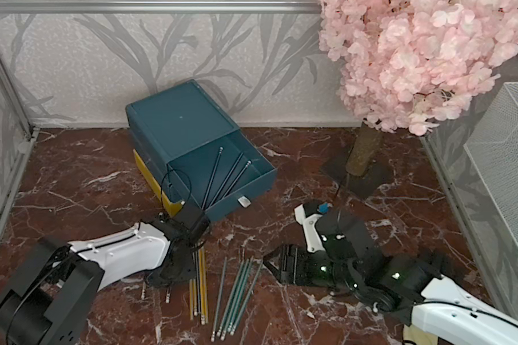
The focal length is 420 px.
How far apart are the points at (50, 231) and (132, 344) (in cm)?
34.3
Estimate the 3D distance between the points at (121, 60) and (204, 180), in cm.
43.1
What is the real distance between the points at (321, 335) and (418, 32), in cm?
59.7
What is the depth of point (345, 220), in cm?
60.6
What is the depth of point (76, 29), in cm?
103.1
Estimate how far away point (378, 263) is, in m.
0.608
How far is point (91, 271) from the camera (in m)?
0.487
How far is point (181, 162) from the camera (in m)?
0.865
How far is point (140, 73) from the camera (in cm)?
113.7
